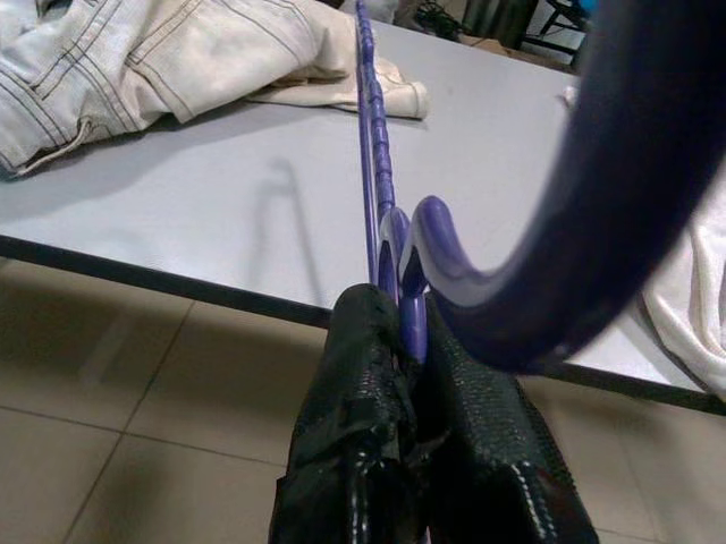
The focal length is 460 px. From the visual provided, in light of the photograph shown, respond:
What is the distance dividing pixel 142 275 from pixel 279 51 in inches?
8.66

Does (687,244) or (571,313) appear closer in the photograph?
(571,313)

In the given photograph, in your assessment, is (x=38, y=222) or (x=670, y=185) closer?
(x=670, y=185)

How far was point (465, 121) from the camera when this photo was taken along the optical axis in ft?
1.594

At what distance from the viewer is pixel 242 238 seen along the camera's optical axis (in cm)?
26.7

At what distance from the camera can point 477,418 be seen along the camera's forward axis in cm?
6.5

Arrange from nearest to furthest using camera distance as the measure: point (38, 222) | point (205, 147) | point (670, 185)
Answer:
point (670, 185) → point (38, 222) → point (205, 147)

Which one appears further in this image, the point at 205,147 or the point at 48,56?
the point at 205,147

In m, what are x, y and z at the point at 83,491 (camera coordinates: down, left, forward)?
(0.374, 0.466, 0.762)

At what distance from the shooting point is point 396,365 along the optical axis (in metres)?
0.069

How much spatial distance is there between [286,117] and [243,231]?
0.159m

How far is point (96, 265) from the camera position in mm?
232

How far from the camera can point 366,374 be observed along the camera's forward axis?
0.065 metres

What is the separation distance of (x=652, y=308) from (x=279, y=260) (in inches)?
9.05

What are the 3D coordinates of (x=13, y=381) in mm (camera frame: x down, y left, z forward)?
(212, 651, 851)

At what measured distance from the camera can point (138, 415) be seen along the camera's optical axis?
85.7 cm

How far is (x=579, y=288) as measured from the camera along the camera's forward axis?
2.48 inches

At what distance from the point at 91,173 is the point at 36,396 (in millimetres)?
776

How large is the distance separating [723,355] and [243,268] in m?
0.266

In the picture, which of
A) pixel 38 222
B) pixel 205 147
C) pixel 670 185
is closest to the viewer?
pixel 670 185

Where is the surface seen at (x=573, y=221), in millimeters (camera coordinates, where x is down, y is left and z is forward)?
(-6, -29, 63)

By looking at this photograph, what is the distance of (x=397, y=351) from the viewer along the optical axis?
72mm

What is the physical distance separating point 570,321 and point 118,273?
0.230m
